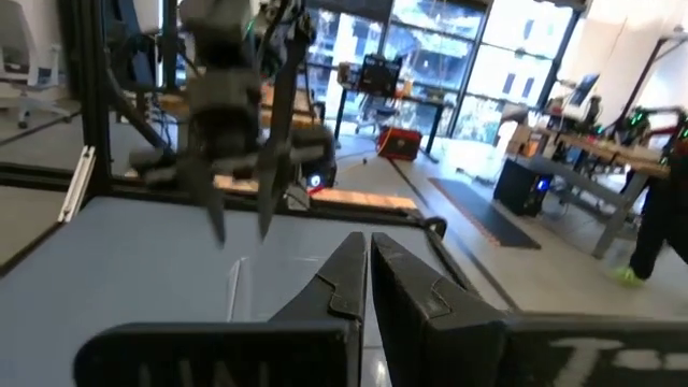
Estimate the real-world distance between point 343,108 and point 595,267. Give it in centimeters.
roughly 306.3 centimeters
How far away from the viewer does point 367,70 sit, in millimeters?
roughly 4079 millimeters
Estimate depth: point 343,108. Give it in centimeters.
roughly 437.7 centimeters
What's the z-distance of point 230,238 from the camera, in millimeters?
roughly 662 millimeters
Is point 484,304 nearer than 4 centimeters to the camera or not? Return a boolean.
false
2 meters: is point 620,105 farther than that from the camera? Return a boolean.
true
